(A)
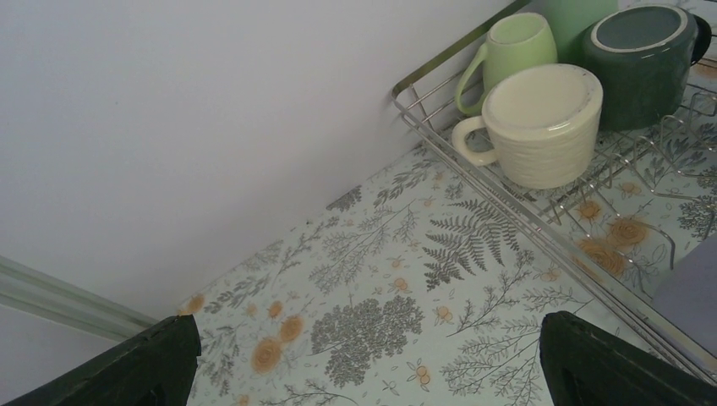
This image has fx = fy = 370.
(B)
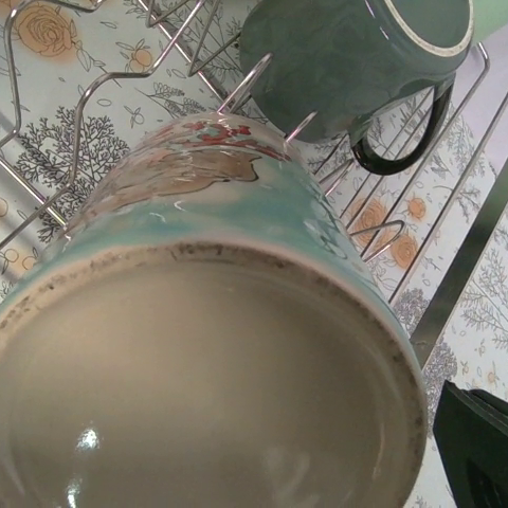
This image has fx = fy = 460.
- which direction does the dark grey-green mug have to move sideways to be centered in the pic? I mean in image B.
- Left
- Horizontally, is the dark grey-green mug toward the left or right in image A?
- Right
